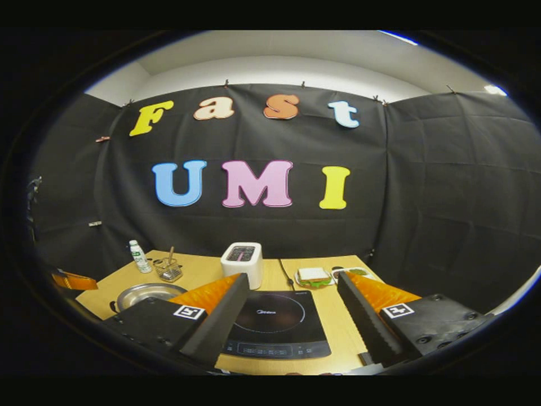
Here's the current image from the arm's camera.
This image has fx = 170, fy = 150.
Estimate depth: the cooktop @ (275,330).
It's roughly 30.3 cm from the lens.
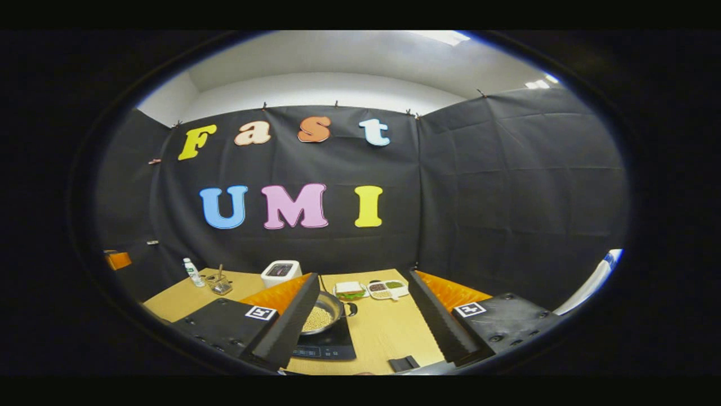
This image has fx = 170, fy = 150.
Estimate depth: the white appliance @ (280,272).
It's roughly 62.1 cm from the lens.
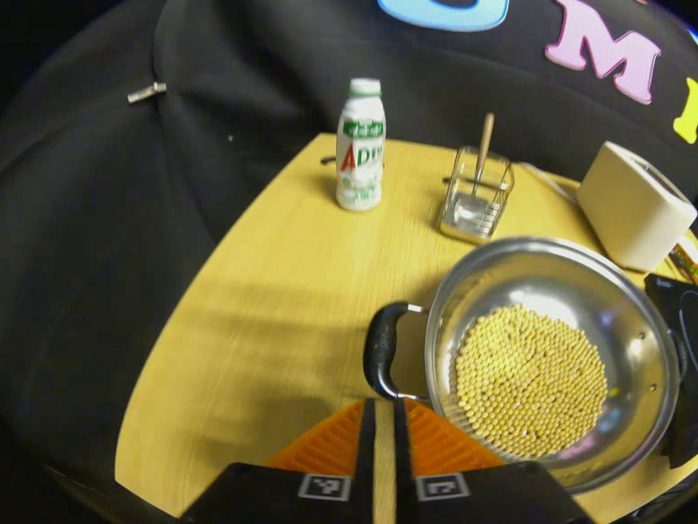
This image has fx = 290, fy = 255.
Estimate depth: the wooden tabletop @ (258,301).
It's roughly 28.1 cm from the lens.
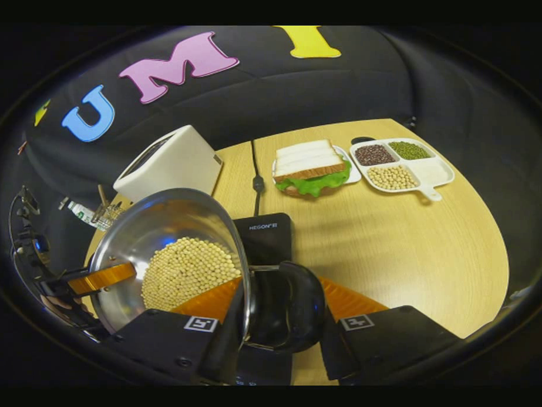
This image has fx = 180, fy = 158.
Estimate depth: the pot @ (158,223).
It's roughly 21.4 cm from the lens.
